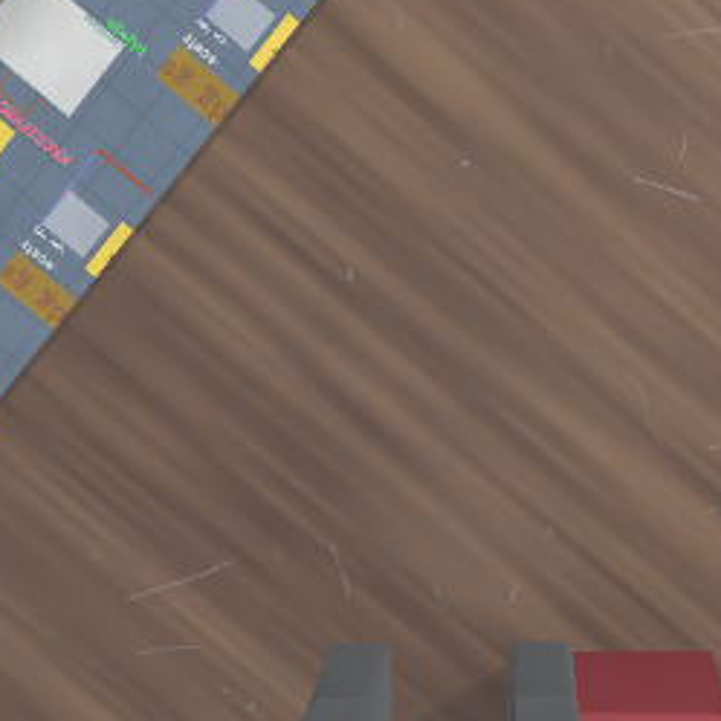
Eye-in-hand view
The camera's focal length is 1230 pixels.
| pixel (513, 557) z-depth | 25 centimetres |
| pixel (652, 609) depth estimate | 24 centimetres |
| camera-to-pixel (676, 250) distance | 23 centimetres |
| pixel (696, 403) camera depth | 24 centimetres |
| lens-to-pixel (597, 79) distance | 23 centimetres |
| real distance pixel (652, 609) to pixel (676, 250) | 7 centimetres |
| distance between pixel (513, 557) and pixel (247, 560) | 5 centimetres |
